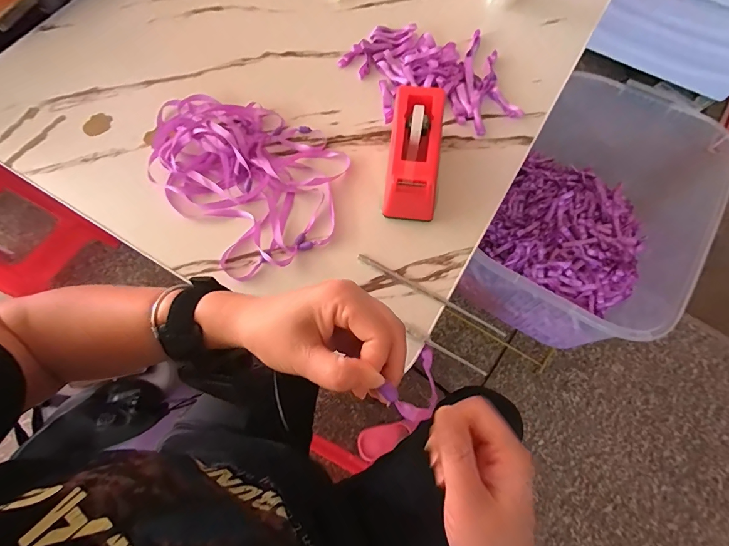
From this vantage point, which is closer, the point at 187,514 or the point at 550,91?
the point at 187,514

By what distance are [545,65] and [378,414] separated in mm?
889

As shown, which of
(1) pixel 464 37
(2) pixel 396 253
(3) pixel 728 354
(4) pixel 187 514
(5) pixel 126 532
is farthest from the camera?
(3) pixel 728 354

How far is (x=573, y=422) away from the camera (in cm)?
102.0

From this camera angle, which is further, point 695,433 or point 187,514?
point 695,433

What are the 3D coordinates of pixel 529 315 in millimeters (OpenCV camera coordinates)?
(309, 80, 680)

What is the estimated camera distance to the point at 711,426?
1.026 m

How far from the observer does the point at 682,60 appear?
1.316 meters

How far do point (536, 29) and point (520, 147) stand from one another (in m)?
0.245

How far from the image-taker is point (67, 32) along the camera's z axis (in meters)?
0.612

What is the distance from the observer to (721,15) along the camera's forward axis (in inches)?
46.68

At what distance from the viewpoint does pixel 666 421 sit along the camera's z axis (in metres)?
1.025

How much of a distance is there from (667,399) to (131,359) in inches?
52.51

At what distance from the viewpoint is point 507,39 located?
0.569 meters

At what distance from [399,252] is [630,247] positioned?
1.846ft

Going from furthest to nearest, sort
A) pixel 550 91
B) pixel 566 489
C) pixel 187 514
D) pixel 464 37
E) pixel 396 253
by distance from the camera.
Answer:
pixel 566 489 → pixel 464 37 → pixel 550 91 → pixel 396 253 → pixel 187 514

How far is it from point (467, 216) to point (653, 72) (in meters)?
1.522

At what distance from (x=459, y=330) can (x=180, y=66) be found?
95.6cm

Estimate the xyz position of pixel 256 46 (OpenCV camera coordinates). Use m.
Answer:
(-0.172, -0.359, 0.575)

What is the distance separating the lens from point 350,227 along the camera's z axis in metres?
0.441

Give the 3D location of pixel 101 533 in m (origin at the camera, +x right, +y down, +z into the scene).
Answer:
(-0.138, 0.137, 0.190)

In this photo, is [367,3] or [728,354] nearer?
[367,3]

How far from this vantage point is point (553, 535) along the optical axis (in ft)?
3.007
